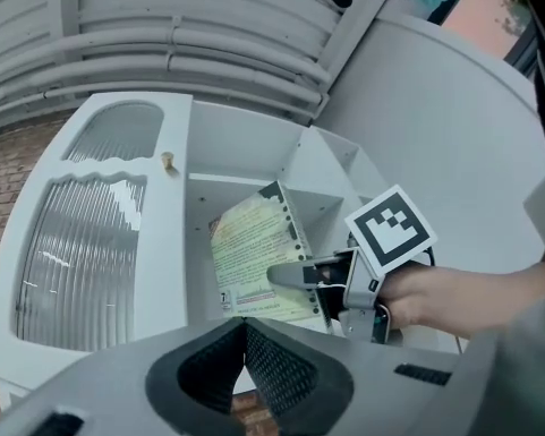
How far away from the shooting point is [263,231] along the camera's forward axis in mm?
262

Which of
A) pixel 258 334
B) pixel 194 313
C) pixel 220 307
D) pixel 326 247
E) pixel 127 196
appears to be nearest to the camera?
pixel 258 334

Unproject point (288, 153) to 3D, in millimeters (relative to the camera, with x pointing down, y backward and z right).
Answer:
(-253, -663, 66)

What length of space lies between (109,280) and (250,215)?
0.726 ft

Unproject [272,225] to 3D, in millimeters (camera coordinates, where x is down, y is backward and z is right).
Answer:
(12, -256, 0)

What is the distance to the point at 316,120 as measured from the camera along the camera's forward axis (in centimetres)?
140.2

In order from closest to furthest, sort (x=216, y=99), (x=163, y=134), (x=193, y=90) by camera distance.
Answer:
(x=163, y=134), (x=193, y=90), (x=216, y=99)

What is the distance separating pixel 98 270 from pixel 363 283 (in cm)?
28.2

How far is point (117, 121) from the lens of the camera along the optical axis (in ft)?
0.84

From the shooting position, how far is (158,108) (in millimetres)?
318

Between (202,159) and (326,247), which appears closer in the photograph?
(326,247)

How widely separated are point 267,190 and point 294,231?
8.1 centimetres

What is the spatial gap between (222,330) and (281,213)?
0.19 meters

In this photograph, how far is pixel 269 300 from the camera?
0.23m

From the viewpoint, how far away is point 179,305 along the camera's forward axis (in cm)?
15.0

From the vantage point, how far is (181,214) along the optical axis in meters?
0.21

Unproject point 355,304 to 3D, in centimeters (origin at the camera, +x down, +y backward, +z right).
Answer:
(7.8, -14.5, 8.0)

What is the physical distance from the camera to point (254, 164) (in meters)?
0.67

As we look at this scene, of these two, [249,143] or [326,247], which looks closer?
[326,247]

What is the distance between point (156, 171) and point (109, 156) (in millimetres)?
103

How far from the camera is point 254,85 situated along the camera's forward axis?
94.1 centimetres

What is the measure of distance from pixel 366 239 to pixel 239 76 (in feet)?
3.61
